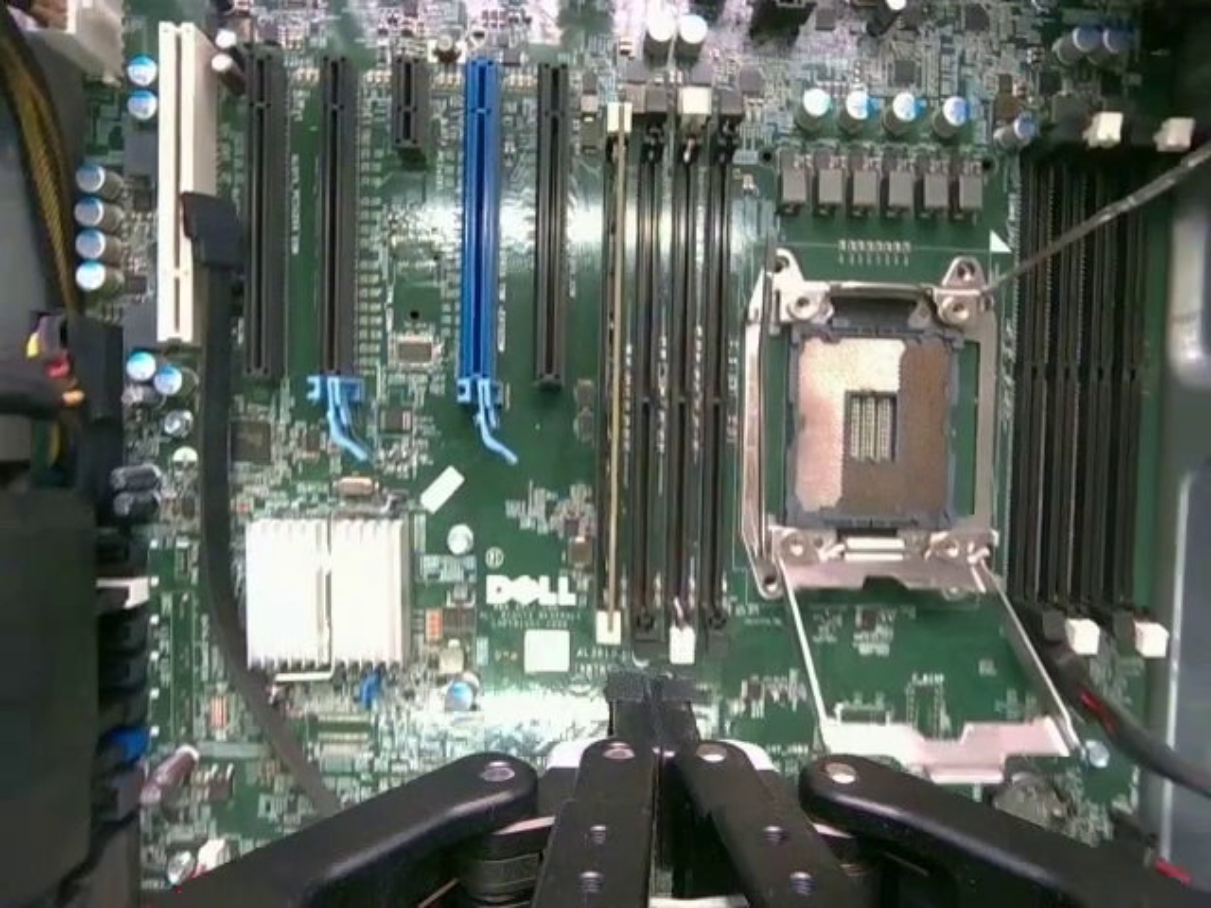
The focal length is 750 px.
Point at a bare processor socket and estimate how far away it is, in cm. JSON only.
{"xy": [871, 426], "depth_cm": 22.1}
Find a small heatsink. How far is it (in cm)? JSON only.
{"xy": [326, 593], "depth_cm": 20.9}
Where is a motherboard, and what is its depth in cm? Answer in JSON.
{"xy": [475, 492], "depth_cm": 22.0}
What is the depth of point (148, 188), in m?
0.213
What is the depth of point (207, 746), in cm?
21.9
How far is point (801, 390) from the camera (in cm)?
22.0
